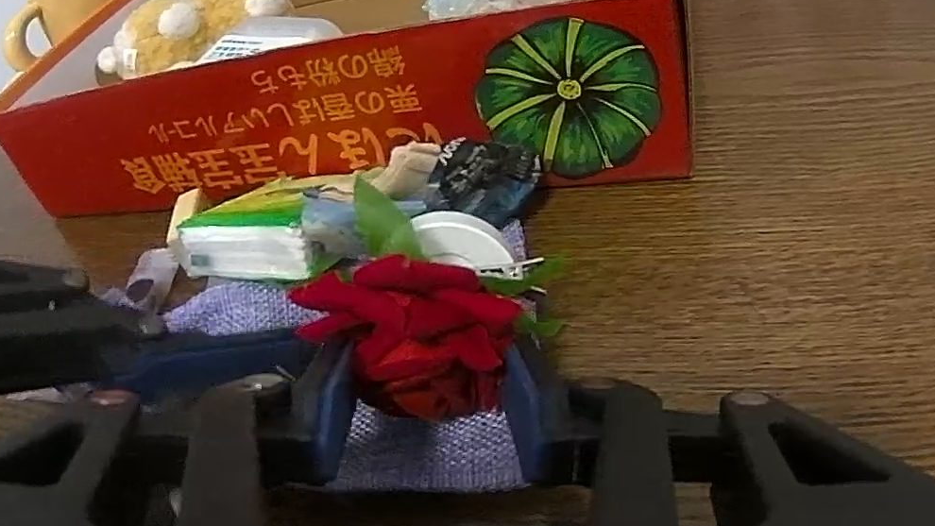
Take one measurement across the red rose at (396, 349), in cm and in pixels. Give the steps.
Physical size ≈ 3.0 cm
Opposite edges: (384, 411), (415, 260)
Size in the image = √((415 − 384)² + (411 − 260)²) = 154 px
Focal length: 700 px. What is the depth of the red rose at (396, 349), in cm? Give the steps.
Depth = focal length × physical size ÷ size in the image = 700 × 3.0 ÷ 154 = 13.6 cm
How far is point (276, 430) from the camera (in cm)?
9.1
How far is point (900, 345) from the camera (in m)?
0.15
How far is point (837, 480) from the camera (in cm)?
6.8
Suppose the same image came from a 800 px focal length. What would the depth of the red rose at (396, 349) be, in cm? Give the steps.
Depth = focal length × physical size ÷ size in the image = 800 × 3.0 ÷ 154 = 15.6 cm
